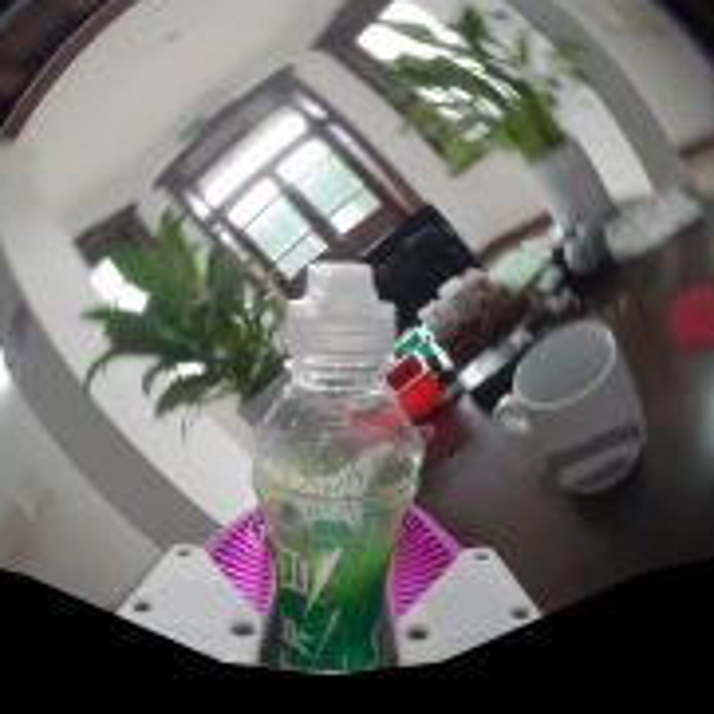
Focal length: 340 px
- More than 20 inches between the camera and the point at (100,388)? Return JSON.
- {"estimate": true}
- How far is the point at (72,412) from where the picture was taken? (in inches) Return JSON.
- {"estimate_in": 37.4}
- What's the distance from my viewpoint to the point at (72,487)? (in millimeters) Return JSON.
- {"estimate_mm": 2245}
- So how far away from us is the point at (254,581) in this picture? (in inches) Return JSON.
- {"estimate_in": 3.1}
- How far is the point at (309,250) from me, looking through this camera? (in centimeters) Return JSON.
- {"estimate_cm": 350.6}
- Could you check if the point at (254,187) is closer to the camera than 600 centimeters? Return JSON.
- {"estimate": true}
